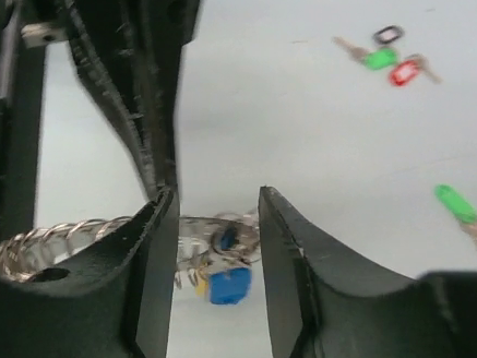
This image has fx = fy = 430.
Query: If I poke the left side of the green-tagged key located at (453, 201), as seen in the image, does it move closer to the blue tag located at (230, 285)?
Result: No.
Query: To stretch a string straight from the camera to one object, which needs the longer string, the blue tag located at (230, 285) or the green-tagged key located at (453, 201)?
Result: The green-tagged key.
Query: Which of the gripper's sides, left or right, faces away from the green-tagged key located at (453, 201) from the wrist camera's view?
Result: Left.
Query: If you convert top-origin pixel y to y-up coordinates using y' = height - y, which has the smaller y', the blue tag located at (230, 285) or the green-tagged key located at (453, 201)?
Result: The blue tag.
